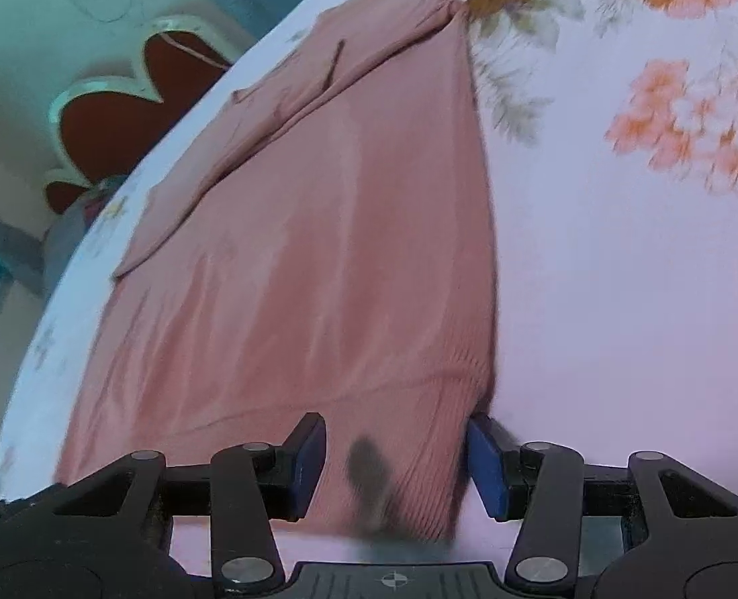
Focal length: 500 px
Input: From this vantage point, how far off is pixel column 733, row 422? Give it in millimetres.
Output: 119 mm
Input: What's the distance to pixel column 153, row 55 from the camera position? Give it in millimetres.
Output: 1606 mm
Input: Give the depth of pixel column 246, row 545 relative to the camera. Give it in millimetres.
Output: 64 mm
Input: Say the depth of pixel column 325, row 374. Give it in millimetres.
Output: 214 mm
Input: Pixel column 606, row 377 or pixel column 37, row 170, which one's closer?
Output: pixel column 606, row 377
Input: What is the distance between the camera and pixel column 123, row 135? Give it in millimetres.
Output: 1891 mm
